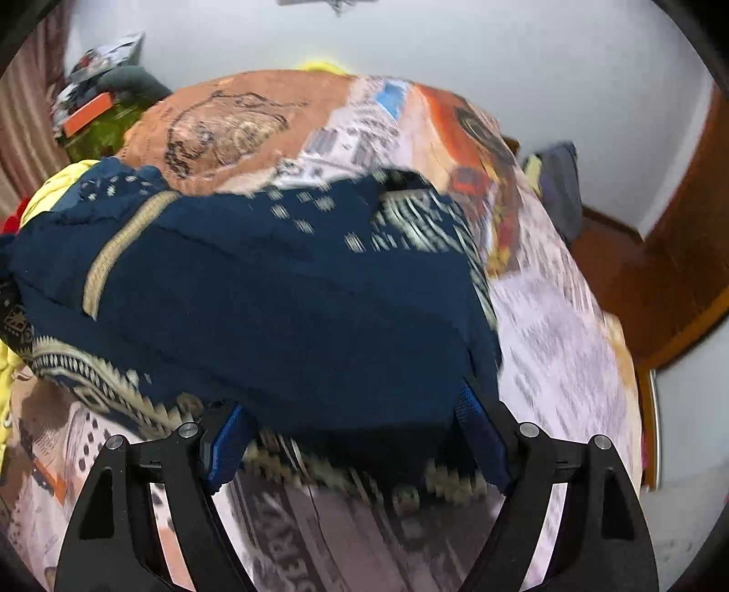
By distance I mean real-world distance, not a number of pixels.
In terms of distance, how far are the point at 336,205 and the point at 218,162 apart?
34.5 cm

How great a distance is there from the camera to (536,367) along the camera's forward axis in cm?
16.4

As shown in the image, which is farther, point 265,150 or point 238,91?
point 238,91

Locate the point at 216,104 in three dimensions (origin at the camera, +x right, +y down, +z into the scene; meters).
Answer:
(-0.257, -0.363, 0.377)

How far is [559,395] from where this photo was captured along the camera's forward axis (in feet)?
0.490

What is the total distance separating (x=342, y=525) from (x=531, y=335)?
7.03 inches

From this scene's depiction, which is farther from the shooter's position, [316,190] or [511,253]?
[511,253]

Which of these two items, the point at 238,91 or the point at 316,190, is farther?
the point at 238,91

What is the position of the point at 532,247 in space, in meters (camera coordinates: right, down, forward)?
(0.207, -0.062, 0.278)

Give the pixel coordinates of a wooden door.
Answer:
(684, 237)

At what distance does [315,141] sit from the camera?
1.029 ft

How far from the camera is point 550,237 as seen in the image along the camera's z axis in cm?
29.5

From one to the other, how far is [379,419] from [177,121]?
54.7 centimetres

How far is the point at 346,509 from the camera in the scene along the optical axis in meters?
0.117

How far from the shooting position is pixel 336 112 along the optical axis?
36.8 centimetres

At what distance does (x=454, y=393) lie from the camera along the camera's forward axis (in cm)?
10.2

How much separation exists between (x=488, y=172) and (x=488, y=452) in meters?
0.415

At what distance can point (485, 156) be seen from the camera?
1.265ft
